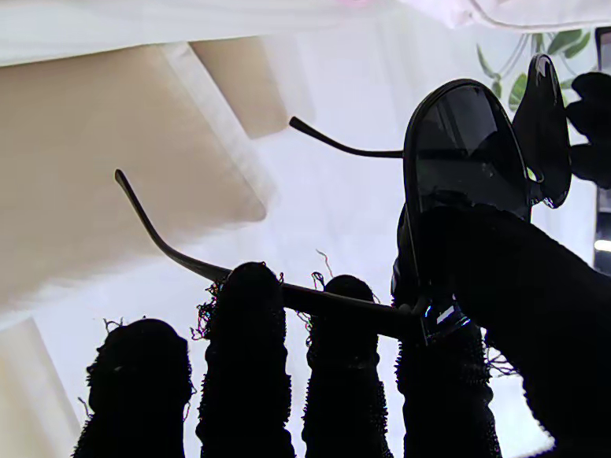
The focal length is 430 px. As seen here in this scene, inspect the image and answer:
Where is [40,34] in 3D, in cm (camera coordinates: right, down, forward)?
(-24.2, -17.9, 41.6)

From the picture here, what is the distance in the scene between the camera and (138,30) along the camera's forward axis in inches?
18.18

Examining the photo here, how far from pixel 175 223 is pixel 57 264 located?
115 millimetres

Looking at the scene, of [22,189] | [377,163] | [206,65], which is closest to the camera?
[22,189]

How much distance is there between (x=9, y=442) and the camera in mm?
403

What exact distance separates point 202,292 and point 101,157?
6.91 inches

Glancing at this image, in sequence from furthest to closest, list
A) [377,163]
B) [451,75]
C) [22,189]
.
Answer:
1. [451,75]
2. [377,163]
3. [22,189]

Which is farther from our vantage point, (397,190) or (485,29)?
(485,29)

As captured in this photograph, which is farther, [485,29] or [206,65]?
[485,29]

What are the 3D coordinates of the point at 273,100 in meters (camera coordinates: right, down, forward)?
(-0.039, -0.161, 0.550)

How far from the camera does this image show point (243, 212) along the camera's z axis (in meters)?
0.513

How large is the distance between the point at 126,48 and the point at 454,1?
36.2cm

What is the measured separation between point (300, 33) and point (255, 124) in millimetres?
146

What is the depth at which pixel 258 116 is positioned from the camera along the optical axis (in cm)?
53.8

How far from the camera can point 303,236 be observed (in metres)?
0.573

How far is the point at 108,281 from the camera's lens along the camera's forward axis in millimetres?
443

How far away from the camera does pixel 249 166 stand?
51.8 cm

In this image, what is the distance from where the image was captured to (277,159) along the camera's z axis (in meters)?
0.550

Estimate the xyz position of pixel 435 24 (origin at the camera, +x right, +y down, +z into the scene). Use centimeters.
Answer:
(22.4, -35.1, 73.4)

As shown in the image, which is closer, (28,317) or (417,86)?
(28,317)

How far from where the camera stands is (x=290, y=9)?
1.799 feet

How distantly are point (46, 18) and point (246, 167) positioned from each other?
9.04 inches

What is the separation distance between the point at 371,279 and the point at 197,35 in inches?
15.55
